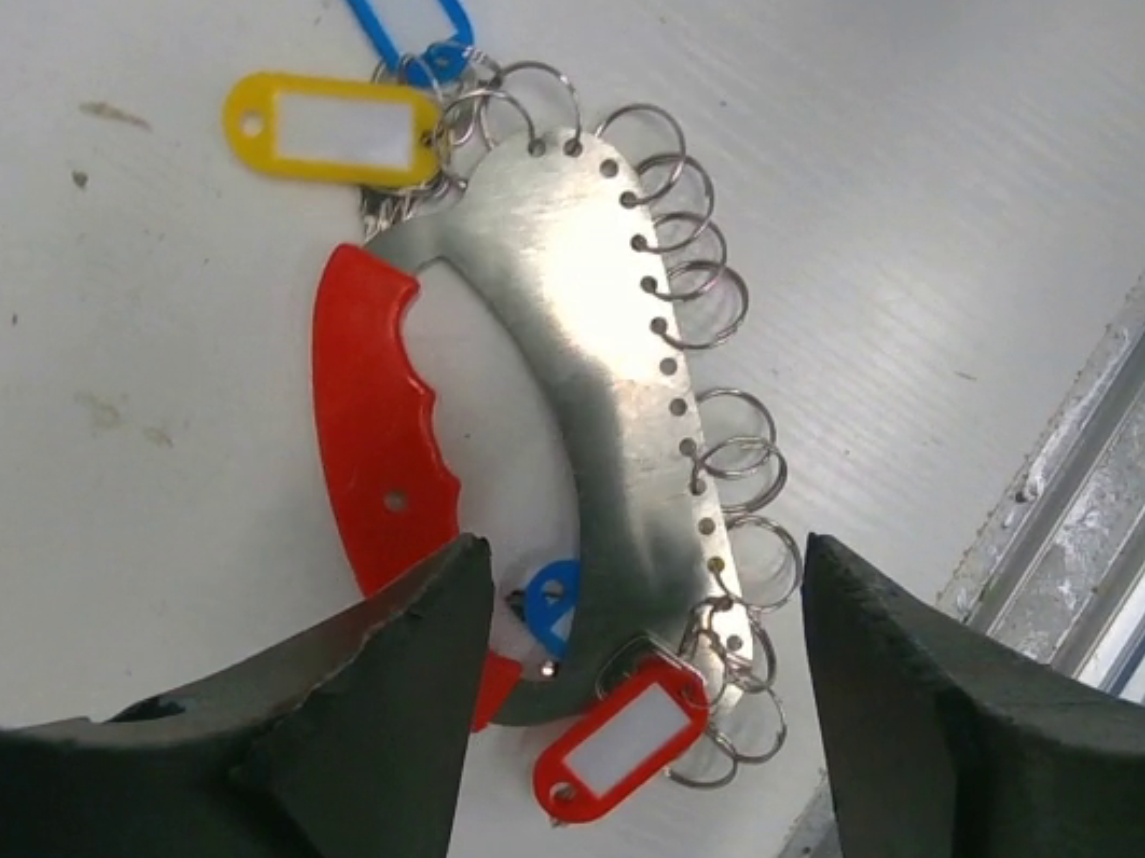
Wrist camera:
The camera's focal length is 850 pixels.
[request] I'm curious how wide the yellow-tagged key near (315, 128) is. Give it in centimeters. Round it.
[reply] 2 centimeters
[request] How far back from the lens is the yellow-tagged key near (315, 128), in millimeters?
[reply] 193 millimeters
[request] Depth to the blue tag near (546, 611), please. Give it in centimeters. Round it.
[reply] 21 centimeters
